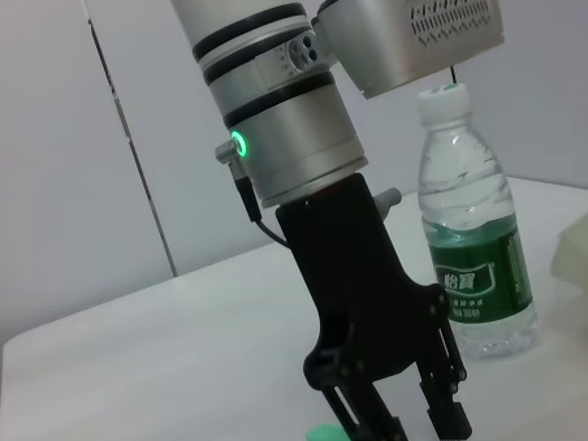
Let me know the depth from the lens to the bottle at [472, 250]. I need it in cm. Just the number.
49.2
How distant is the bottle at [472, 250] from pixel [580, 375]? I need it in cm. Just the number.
9.8
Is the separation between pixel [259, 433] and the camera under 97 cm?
Yes.
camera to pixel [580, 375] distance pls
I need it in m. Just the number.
0.471
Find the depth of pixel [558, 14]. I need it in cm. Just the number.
77.7
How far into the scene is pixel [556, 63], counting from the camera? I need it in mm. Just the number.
807
